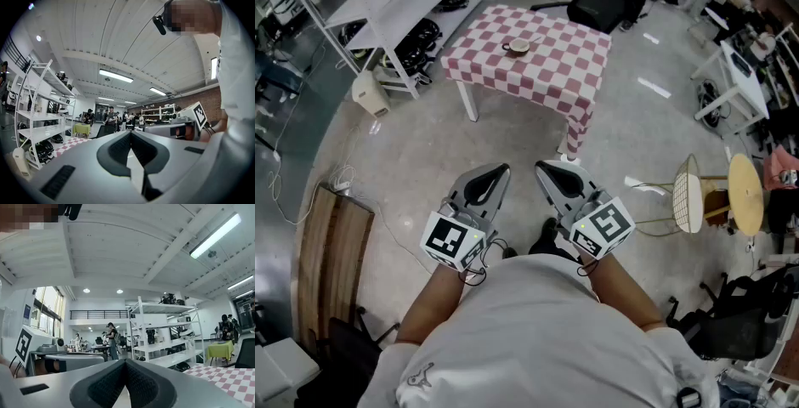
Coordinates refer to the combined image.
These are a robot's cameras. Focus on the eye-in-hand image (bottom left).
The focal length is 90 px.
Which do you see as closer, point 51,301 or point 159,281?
point 159,281

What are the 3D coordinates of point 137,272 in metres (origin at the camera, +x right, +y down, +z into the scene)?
(0.268, -0.930, 2.354)

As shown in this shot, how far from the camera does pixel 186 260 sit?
1.95 meters

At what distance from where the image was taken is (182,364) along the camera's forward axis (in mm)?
1717

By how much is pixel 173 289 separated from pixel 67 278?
3282 millimetres

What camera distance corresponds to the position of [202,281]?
256.0cm

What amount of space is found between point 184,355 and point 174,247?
2.42 meters

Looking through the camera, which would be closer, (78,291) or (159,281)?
(159,281)

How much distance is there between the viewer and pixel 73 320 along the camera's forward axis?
20.670ft

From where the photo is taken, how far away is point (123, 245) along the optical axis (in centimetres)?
155.4

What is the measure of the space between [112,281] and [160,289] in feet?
5.22

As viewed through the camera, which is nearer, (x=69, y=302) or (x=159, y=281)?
(x=159, y=281)

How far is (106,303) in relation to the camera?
7674mm

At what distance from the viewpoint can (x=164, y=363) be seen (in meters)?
1.47

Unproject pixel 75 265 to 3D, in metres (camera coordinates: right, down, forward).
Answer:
(-1.207, -0.976, 1.822)

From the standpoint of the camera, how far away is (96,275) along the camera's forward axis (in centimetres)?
216.2

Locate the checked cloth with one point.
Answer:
[231,378]

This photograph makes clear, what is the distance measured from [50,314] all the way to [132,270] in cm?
501.4
